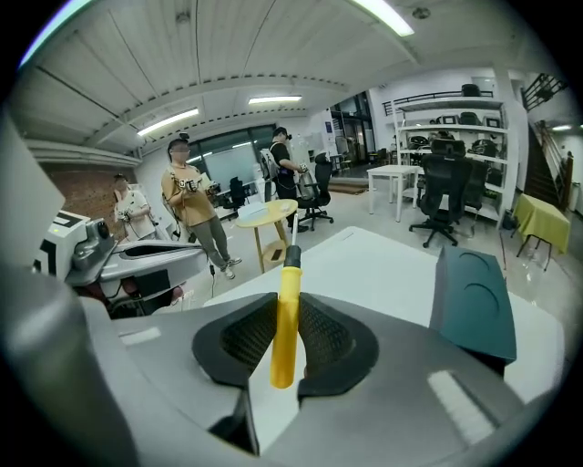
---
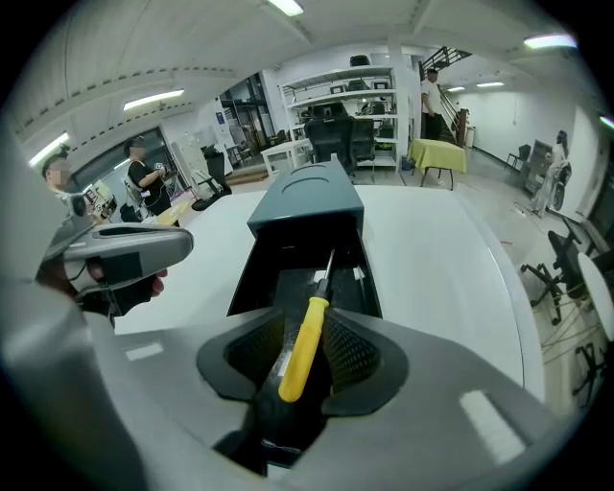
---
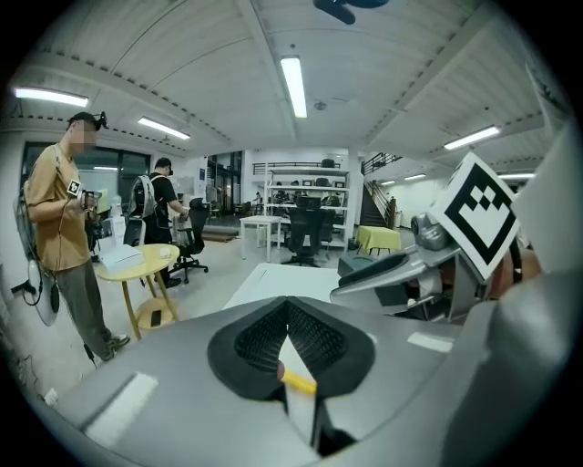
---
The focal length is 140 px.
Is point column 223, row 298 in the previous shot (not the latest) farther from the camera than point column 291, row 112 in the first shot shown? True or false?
false
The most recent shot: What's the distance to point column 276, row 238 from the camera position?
3.49 m
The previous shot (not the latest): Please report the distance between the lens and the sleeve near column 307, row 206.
0.18 m
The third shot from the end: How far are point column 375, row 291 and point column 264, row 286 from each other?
0.28 m
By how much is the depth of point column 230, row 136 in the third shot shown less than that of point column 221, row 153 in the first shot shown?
0.70 m
